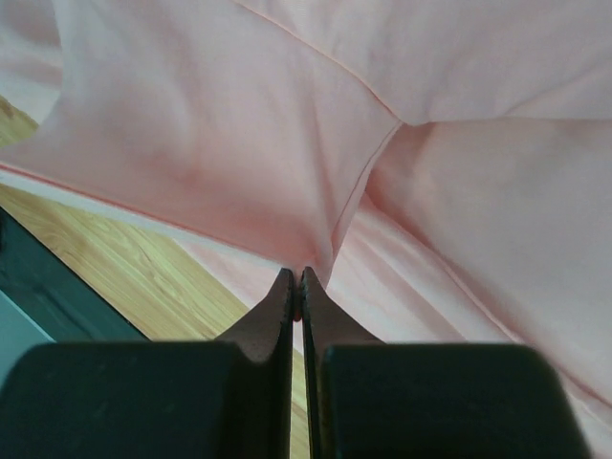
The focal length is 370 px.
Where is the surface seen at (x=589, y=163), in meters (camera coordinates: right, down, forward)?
(0.117, -0.026, 0.149)

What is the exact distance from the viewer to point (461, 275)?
0.620ft

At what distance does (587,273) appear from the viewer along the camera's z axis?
0.536ft

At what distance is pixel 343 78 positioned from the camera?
0.573 feet

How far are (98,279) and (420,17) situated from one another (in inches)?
13.12

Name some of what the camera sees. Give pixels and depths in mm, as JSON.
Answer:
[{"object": "cloth", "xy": [239, 143], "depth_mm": 202}]

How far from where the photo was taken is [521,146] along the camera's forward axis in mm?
157

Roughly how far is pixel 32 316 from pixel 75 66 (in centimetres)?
33.6

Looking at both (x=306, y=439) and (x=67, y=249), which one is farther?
(x=67, y=249)

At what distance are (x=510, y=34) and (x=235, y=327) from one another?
14.9cm

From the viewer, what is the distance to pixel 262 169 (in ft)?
0.657

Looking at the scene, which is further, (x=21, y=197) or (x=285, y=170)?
(x=21, y=197)

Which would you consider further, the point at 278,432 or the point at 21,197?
the point at 21,197

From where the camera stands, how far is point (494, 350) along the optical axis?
34 mm

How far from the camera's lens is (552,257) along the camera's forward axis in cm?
16.8

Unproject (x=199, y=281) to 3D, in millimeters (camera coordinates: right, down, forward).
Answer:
(-78, 41, 281)

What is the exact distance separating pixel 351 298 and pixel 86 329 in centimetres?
30.2

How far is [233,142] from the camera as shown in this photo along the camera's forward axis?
0.666 feet
